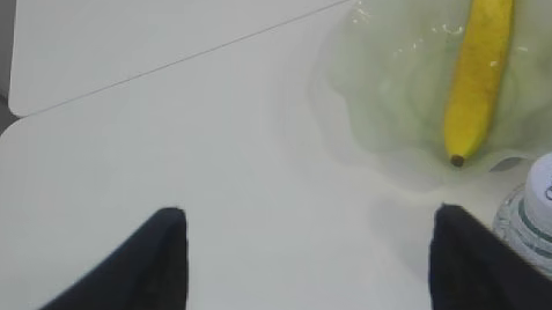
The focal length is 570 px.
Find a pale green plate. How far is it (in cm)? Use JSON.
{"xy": [377, 58], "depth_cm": 51.8}
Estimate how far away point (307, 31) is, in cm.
58.7
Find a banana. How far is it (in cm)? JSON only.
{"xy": [479, 49], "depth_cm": 47.9}
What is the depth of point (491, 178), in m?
0.452
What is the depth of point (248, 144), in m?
0.530
